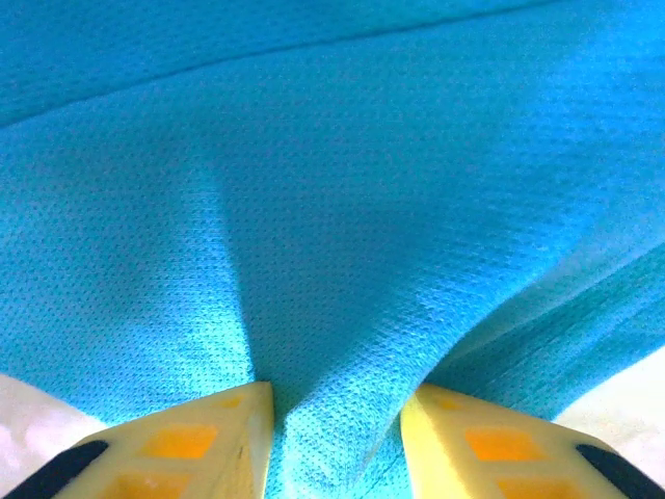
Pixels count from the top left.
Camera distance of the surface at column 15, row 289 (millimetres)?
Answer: about 84 mm
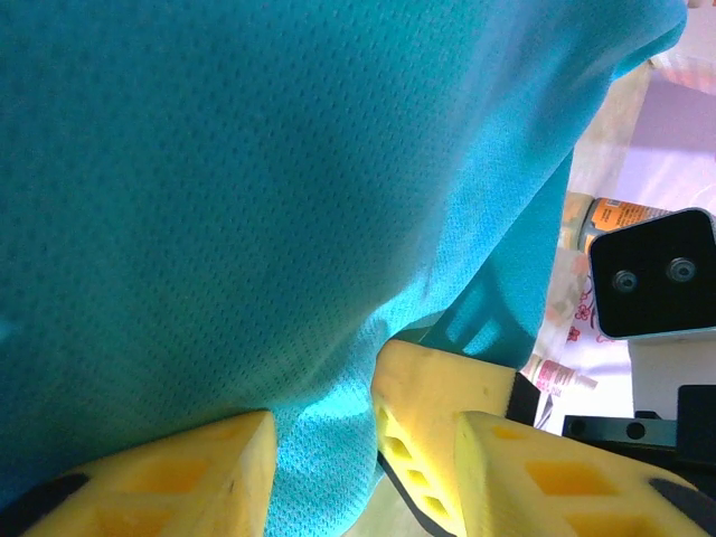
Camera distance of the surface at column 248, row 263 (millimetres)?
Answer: about 71 mm
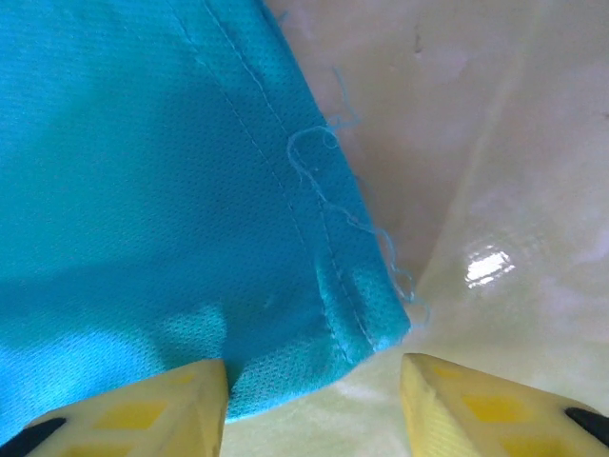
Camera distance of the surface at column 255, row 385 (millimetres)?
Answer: about 91 mm
